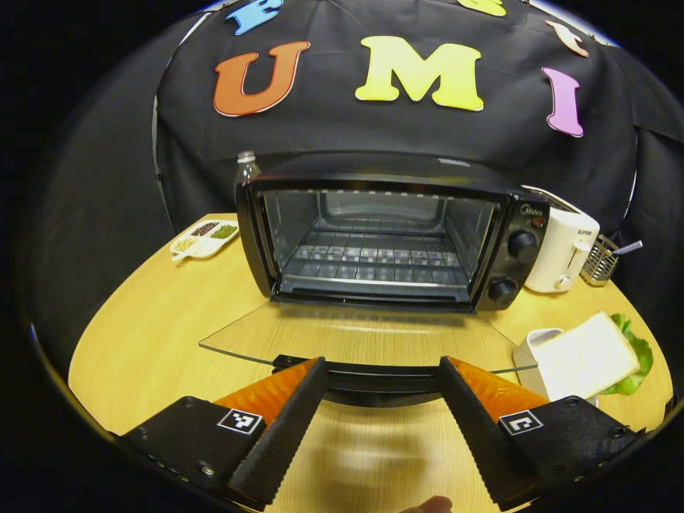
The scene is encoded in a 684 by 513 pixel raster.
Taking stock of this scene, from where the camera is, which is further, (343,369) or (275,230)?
(275,230)

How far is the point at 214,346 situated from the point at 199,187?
2.066 feet

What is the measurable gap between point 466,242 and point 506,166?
0.43m

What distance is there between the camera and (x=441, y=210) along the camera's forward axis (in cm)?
40.2

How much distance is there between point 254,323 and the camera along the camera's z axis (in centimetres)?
29.3

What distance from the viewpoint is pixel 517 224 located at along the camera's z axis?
186mm

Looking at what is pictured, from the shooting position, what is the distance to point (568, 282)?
0.25 meters

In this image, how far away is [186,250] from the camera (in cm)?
44.2

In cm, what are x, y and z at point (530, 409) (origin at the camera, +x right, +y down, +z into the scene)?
(7.2, 7.1, 5.5)

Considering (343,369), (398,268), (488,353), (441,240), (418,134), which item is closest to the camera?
(343,369)

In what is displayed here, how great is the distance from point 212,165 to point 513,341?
845mm

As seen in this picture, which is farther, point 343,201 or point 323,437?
point 343,201

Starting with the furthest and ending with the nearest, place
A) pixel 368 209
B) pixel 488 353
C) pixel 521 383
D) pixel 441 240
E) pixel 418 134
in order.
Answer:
1. pixel 418 134
2. pixel 368 209
3. pixel 441 240
4. pixel 488 353
5. pixel 521 383

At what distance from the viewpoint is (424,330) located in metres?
0.26

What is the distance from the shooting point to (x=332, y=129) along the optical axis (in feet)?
1.75

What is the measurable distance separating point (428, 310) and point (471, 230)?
12.4cm

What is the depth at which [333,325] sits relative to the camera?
0.28m

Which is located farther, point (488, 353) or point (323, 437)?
point (488, 353)

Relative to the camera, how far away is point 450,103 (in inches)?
17.53

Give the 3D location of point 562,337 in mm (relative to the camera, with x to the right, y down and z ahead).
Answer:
(237, 102, 167)

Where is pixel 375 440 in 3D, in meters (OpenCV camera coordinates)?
(0.019, 0.186, 0.154)

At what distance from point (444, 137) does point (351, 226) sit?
1.219ft
